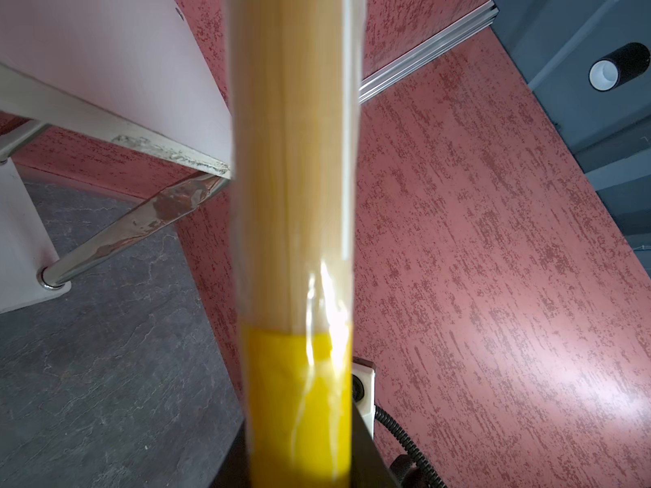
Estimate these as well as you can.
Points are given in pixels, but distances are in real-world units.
What's the straight distance from the spot at x=51, y=393 over to the spot at x=169, y=464?
Answer:
Straight line: 21.1 cm.
Of the spot at x=51, y=393 and the spot at x=369, y=423, which lies nearer to the camera?
Answer:
The spot at x=369, y=423 is nearer the lens.
Estimate the distance from the camera to the spot at x=169, y=464.
Answer:
I'd estimate 42.3 cm.
I'd like to know the distance between the spot at x=421, y=408 and the spot at x=369, y=423.
Answer:
Roughly 56.8 cm in a straight line.
Need depth of the spot at x=452, y=81 from the camera.
Answer:
Roughly 70.8 cm.
Camera-to-spot at x=580, y=395 range?
Answer:
Its depth is about 64.5 cm.
How far is the spot at x=580, y=395 from the spot at x=452, y=81?
Answer:
It comes to 72.6 cm.
What's the range from the camera to the spot at x=194, y=265?
Answer:
It's about 77.0 cm away.
